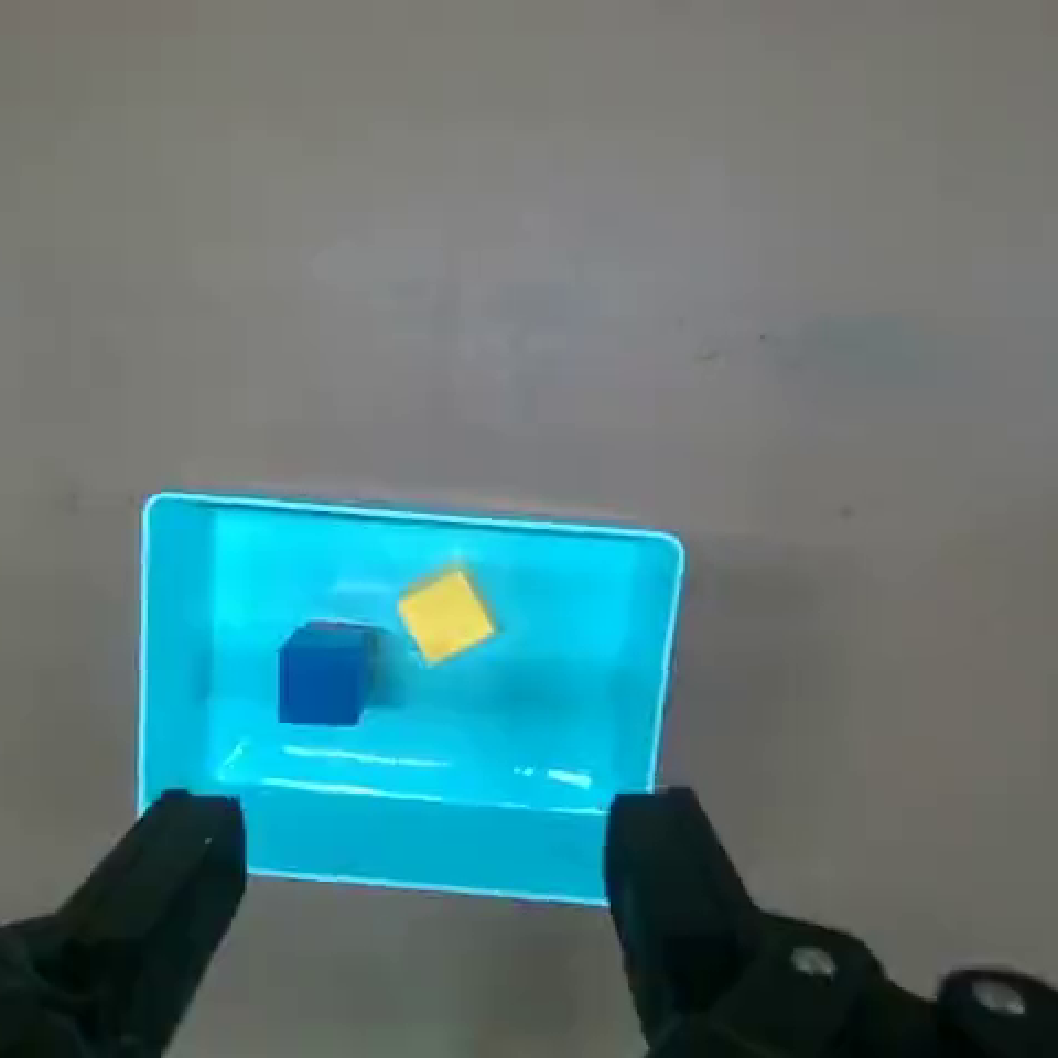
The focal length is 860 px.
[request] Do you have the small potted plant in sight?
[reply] nope
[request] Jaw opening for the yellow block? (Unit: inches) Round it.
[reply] about 2 inches
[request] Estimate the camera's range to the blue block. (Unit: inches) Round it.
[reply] about 20 inches
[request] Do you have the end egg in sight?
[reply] nope
